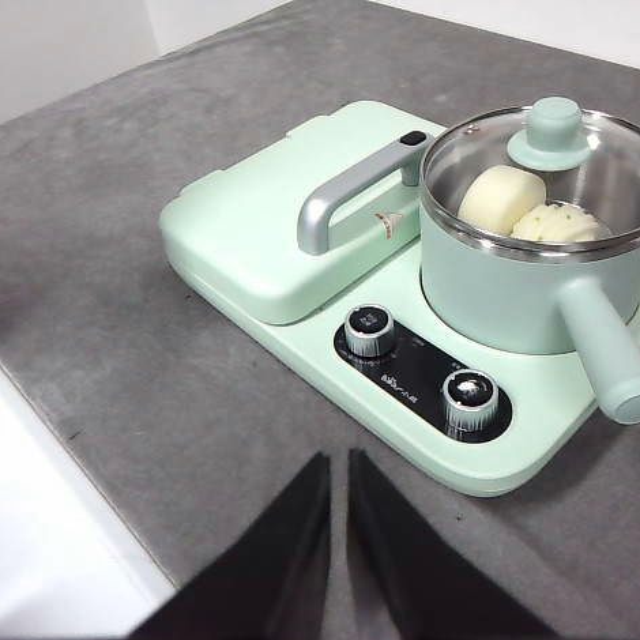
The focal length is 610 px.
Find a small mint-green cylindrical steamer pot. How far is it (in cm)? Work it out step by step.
Position in the image: (514, 293)
Edge pixels: (537, 353), (556, 98)
Apparent span = √((556 - 537)² + (353 - 98)²) = 256 px
Real span ≈ 15.6 cm
Distance from the camera = focal length · real span / apparent span = 610 · 15.6 / 256 = 37.2 cm
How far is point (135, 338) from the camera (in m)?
0.522
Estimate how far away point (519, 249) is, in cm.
34.7
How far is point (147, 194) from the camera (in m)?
0.675
